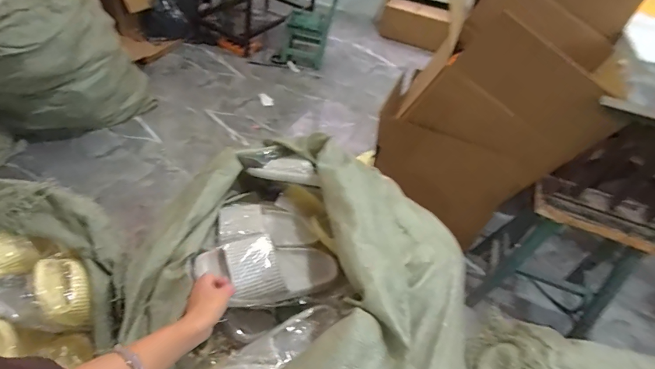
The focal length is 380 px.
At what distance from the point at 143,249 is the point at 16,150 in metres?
1.50

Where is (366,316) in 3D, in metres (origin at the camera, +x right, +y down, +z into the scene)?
(0.053, 0.185, 0.531)

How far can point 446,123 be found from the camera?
1.50 meters

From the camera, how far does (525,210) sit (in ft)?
4.84

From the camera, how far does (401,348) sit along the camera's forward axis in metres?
0.53

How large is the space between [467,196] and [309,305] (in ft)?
3.42

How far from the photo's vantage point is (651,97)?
1.25 metres

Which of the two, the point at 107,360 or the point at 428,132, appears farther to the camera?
the point at 428,132

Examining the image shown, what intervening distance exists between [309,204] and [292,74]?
7.136ft

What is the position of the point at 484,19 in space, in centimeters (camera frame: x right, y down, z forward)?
(59.5, -62.8, 152.9)

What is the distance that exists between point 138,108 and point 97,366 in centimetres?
192.5

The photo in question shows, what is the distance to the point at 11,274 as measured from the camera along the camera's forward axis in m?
0.60

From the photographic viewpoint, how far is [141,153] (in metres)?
1.84

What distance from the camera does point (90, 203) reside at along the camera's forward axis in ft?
2.11

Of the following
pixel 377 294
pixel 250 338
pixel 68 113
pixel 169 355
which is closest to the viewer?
pixel 169 355

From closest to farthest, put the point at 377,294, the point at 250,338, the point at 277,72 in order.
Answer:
1. the point at 377,294
2. the point at 250,338
3. the point at 277,72

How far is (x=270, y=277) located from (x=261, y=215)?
0.15m

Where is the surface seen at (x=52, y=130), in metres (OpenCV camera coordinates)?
(-1.275, -0.248, 1.685)

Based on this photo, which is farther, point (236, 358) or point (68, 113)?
point (68, 113)

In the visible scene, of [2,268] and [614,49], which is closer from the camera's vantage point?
[2,268]

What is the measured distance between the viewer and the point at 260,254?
677 mm

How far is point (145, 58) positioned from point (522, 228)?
2296 mm

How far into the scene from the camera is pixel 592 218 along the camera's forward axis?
1195mm
